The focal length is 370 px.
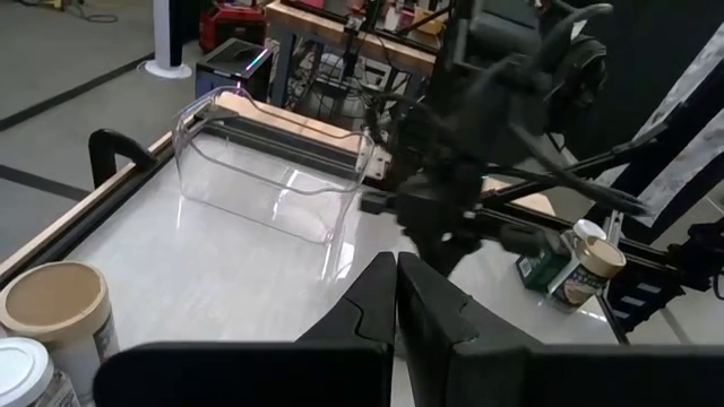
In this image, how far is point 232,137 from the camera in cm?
65.2

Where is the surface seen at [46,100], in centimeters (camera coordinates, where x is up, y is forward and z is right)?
(59.5, 202.0, -176.8)

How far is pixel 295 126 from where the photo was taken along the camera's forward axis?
2.437ft

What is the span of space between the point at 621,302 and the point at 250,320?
742 millimetres

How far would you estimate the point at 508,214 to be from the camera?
0.715 meters

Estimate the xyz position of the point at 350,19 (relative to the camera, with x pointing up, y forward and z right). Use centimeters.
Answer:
(82.9, 161.6, -6.2)

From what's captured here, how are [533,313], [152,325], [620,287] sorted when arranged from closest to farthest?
[152,325] → [533,313] → [620,287]

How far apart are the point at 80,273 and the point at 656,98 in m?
3.554

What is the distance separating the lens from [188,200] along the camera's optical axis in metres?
0.511

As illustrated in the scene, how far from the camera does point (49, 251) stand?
0.379 metres

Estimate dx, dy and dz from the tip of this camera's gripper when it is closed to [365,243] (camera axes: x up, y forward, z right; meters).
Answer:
(-0.036, 0.442, -0.007)

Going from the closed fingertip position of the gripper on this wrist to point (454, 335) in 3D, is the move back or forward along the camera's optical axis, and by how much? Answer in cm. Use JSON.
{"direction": "back", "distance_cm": 4.9}

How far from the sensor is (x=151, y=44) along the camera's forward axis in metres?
2.912

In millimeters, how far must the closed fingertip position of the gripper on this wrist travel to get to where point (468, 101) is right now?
191

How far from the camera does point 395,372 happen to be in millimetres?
405

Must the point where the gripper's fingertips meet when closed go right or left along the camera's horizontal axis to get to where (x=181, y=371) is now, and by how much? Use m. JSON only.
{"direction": "left", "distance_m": 0.027}

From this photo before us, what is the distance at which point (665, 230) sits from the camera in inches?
93.34

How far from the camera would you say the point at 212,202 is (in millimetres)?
520

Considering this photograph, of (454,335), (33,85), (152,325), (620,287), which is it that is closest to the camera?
(454,335)

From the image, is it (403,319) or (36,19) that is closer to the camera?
(403,319)

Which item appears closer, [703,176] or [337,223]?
[337,223]

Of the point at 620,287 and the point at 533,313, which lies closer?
the point at 533,313

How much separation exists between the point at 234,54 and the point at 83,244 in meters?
1.685

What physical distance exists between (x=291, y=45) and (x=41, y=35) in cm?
219.7

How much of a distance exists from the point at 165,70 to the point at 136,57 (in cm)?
27.6

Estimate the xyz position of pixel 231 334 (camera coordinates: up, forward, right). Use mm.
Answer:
(-135, 385, -140)

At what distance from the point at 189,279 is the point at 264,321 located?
0.330 ft
